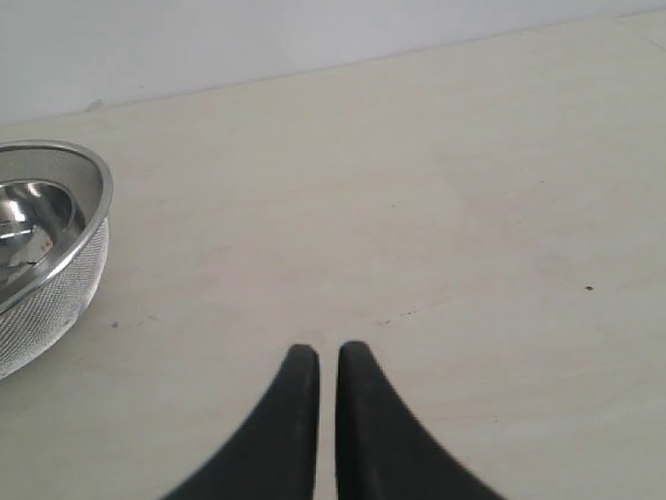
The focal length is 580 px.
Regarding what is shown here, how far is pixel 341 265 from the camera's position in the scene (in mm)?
380

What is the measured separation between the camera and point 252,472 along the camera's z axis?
0.073m

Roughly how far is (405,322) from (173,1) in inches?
16.74

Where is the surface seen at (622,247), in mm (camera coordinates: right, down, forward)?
(176, -2, 355)

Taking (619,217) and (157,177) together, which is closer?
(619,217)

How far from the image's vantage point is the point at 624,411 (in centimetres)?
27.1

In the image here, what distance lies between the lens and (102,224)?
334mm

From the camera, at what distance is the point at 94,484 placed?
283mm

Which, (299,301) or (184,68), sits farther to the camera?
(184,68)

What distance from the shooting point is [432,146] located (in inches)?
18.93

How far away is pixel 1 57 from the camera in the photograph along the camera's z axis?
1.935 feet

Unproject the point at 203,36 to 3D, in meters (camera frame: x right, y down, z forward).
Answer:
(-0.136, -0.223, 0.599)

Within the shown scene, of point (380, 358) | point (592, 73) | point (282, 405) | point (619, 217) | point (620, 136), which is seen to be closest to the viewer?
point (282, 405)

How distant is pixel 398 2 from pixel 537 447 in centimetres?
48.4

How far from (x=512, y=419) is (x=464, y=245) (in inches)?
5.14

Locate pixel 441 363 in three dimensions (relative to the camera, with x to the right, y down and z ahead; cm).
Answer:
(5.7, 6.0, 30.7)

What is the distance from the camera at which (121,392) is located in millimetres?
324

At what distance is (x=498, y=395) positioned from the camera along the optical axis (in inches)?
11.30

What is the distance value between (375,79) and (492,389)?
405mm

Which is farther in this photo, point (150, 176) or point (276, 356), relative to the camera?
point (150, 176)

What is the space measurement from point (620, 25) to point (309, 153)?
383 mm

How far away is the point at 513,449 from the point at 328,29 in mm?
482

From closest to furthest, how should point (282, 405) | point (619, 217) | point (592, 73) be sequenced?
1. point (282, 405)
2. point (619, 217)
3. point (592, 73)
